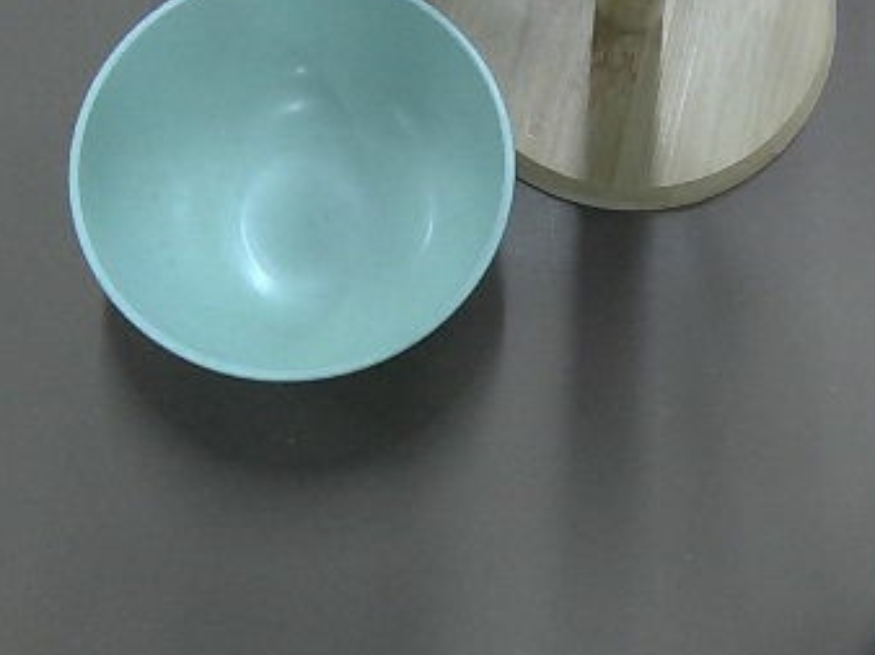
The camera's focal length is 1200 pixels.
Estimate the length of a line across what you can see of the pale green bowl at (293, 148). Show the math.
Real size ≈ 13.3 cm
Opposite edges: (71, 172), (511, 172)
Apparent size = 511 - 71 = 440 px
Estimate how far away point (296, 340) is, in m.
0.390
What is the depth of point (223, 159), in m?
0.406
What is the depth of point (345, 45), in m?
0.398
